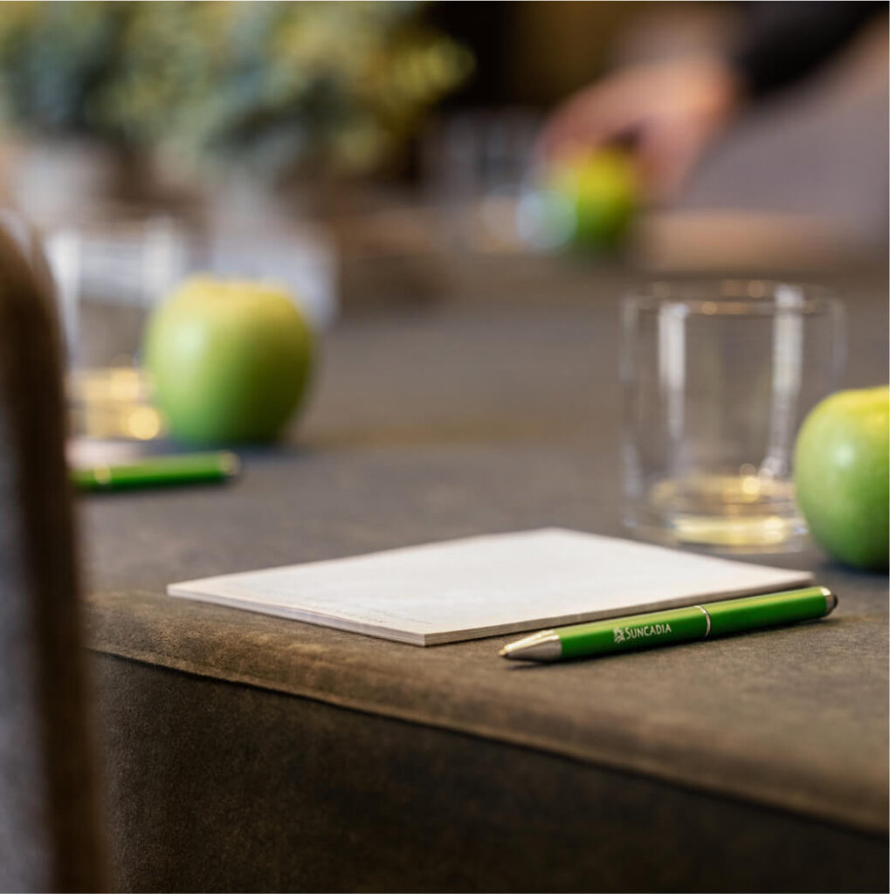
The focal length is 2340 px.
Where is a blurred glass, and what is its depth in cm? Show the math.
Pixel: (720, 407)
Endpoints: (694, 544), (750, 281)
Size in the image = √((750 − 694)² + (544 − 281)²) = 269 px
True size ≈ 10.9 cm
Depth = focal length × true size / size in the image = 2340 × 10.9 / 269 = 94.8 cm
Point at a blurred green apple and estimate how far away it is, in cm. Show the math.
Pixel: (228, 360)
Endpoints: (224, 442), (231, 281)
Size in the image = √((231 − 224)² + (442 − 281)²) = 161 px
True size ≈ 7.7 cm
Depth = focal length × true size / size in the image = 2340 × 7.7 / 161 = 111.9 cm
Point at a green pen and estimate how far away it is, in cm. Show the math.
Pixel: (672, 627)
Endpoints: (503, 654), (836, 600)
Size in the image = √((836 − 503)² + (654 − 600)²) = 337 px
True size ≈ 10.8 cm
Depth = focal length × true size / size in the image = 2340 × 10.8 / 337 = 75.0 cm
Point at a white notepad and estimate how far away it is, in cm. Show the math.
Pixel: (489, 587)
Endpoints: (172, 595), (807, 573)
Size in the image = √((807 − 172)² + (595 − 573)²) = 635 px
True size ≈ 21.7 cm
Depth = focal length × true size / size in the image = 2340 × 21.7 / 635 = 80.0 cm
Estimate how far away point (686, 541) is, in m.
0.908
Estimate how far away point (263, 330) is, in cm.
110.1
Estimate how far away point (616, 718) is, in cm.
67.9
